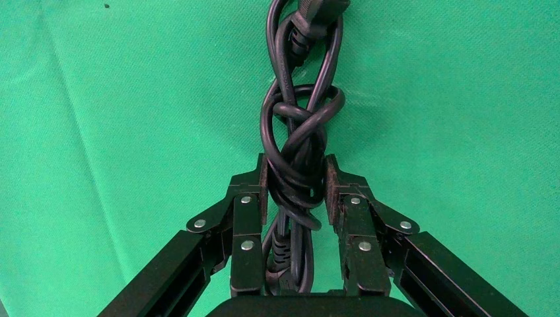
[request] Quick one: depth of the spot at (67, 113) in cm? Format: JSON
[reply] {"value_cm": 18.7}
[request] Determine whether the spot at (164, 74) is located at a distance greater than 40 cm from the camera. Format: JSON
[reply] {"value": false}
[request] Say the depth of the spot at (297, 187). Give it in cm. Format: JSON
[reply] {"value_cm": 15.1}
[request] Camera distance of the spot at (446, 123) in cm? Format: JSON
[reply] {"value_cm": 16.2}
